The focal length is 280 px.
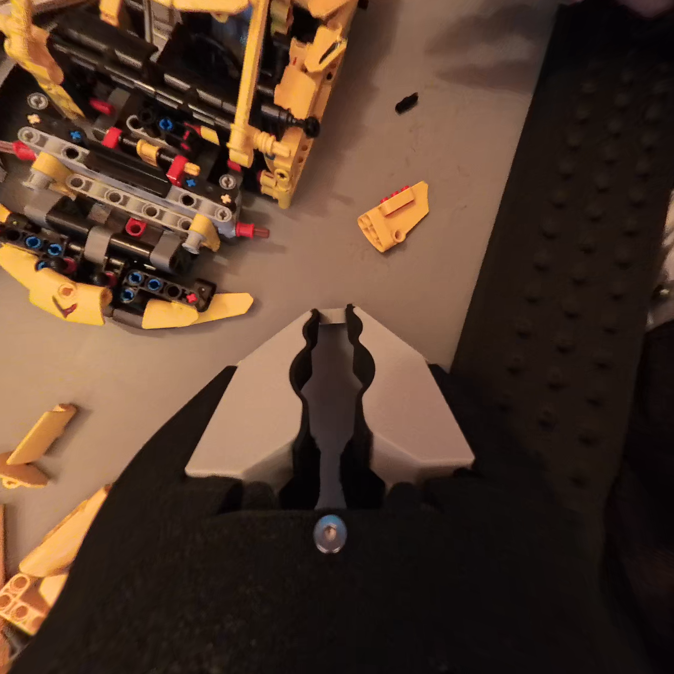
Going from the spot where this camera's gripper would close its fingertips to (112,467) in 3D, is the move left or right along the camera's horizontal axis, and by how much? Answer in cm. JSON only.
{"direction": "left", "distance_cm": 10.6}

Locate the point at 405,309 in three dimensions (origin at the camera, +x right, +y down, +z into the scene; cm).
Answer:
(4.1, -1.6, 16.9)

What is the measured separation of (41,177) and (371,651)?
184 millimetres

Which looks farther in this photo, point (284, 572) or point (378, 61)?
point (378, 61)

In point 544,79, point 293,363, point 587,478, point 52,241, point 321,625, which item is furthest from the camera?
point 544,79

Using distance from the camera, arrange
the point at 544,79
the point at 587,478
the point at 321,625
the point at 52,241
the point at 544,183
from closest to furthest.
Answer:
the point at 321,625 < the point at 52,241 < the point at 587,478 < the point at 544,183 < the point at 544,79

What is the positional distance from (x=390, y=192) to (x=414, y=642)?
19.1 cm

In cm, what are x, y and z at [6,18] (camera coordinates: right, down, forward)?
(-12.2, -11.8, 10.4)

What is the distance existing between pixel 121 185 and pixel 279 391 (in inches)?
4.69

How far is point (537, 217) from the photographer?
171 mm

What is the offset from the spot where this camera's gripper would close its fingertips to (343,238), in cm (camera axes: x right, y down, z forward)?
(0.4, -4.4, 1.4)

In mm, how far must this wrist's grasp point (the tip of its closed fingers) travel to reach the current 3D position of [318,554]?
117

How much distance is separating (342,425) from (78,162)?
0.556 ft

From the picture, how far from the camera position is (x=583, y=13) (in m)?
0.200

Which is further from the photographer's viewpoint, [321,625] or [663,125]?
[663,125]

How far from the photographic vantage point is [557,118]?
18.4 cm

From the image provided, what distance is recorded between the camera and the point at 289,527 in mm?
50

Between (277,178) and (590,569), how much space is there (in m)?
0.250

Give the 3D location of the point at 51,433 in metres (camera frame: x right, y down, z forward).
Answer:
(-0.126, 0.043, 0.124)

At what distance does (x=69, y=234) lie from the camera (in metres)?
0.117

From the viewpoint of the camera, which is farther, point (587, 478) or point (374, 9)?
point (374, 9)

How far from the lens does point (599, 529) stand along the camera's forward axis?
0.146 meters

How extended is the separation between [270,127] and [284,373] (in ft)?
0.349

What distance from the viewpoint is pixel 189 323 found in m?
0.133

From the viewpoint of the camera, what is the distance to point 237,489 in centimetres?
6.1

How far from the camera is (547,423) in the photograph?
0.152 metres

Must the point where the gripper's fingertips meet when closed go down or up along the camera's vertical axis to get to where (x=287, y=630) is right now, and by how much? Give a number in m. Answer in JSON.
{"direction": "down", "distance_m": 0.056}
